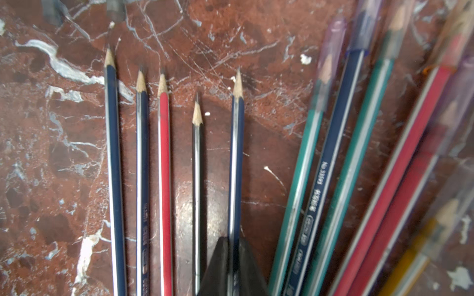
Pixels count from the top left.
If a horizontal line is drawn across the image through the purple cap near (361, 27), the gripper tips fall below it.
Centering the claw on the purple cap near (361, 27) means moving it 6.4cm right and 10.2cm up.
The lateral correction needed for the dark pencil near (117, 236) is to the left.
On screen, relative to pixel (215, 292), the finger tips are higher.
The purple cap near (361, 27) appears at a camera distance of 8.3cm.
